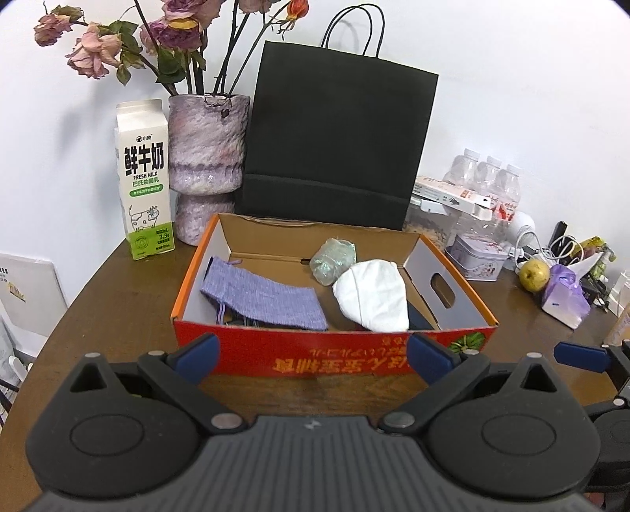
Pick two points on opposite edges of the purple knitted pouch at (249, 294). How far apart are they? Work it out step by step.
Physical size ≈ 14.1 cm
Edge pixels: (203, 279), (326, 320)
Size in pixels = √((326 − 203)² + (320 − 279)²) = 130 px
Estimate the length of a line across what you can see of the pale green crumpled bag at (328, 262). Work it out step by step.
Physical size ≈ 7.1 cm
Edge pixels: (313, 276), (351, 242)
Size in pixels = √((351 − 313)² + (276 − 242)²) = 51 px
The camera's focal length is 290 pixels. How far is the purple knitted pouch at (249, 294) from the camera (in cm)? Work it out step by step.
Depth = focal length × physical size / size in pixels = 290 × 14.1 / 130 = 31.5 cm
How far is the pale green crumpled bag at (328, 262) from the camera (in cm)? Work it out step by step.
Depth = focal length × physical size / size in pixels = 290 × 7.1 / 51 = 40.4 cm
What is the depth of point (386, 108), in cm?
35.8
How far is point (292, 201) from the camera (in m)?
0.426
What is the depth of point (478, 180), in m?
0.517
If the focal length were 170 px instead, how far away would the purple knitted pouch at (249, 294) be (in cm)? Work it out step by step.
Depth = focal length × physical size / size in pixels = 170 × 14.1 / 130 = 18.4 cm
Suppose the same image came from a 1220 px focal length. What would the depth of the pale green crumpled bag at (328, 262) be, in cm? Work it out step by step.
Depth = focal length × physical size / size in pixels = 1220 × 7.1 / 51 = 169.8 cm
